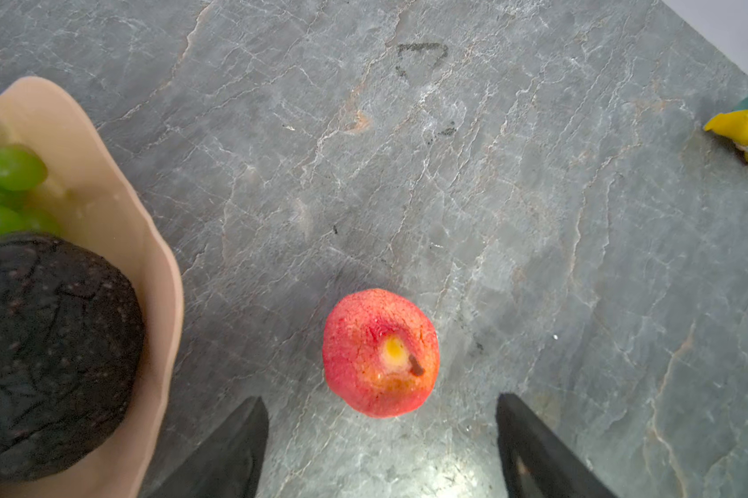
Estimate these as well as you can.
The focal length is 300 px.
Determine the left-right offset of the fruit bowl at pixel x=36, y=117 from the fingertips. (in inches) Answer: Should be 5.8 in left.
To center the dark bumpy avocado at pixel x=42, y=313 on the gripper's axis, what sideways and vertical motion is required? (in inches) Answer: Go 4.2 in left and 1.0 in up.
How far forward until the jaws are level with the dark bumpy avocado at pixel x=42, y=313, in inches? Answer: About 0.7 in.
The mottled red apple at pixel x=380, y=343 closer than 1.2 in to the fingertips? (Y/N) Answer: N
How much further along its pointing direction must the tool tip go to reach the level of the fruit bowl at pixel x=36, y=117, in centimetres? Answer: Roughly 8.2 cm.
